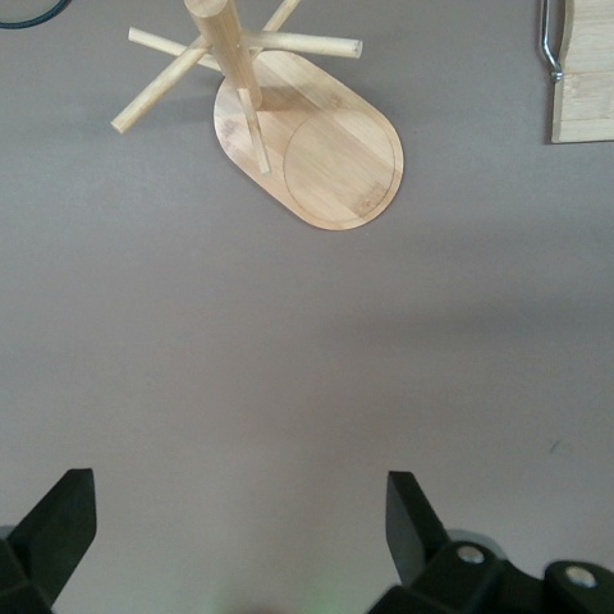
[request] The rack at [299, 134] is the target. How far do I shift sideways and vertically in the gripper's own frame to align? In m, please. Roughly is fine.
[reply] The in-plane displacement from the gripper axis to the rack at [299, 134] amounts to 0.04 meters to the right and 0.22 meters up.
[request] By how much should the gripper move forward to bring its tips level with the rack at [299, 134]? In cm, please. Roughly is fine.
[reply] The along-axis distance from the fingertips to the rack at [299, 134] works out to 39 centimeters.
